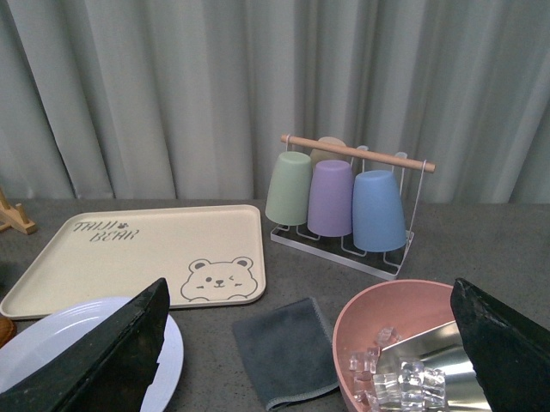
- Give the depth of the grey cloth at pixel (x=284, y=347) relative to the camera. (Unit: centimeters)
- Approximately 42.5 centimetres.
- Give the depth of the spot at (x=218, y=324) relative to the camera. (Unit: centimeters)
- Approximately 46.7 centimetres.
- Give the depth of the spot at (x=394, y=348) relative to the camera. (Unit: centimeters)
- Approximately 35.5 centimetres.
- Give the depth of the spot at (x=2, y=321) relative to the camera. (Unit: centimeters)
- Approximately 46.5 centimetres.
- Give the depth of the spot at (x=338, y=275) relative to the camera. (Unit: centimeters)
- Approximately 54.9 centimetres.
- Give the depth of the spot at (x=246, y=266) relative to the camera. (Unit: centimeters)
- Approximately 56.8 centimetres.
- Give me the direct distance from the grey cloth at pixel (x=284, y=347) to the spot at (x=241, y=360). (Unit: centimeters)
- 5.4 centimetres or so.
- How far away from the viewer does the spot at (x=335, y=393) sit (centimeters)?
- I'd estimate 37.7 centimetres.
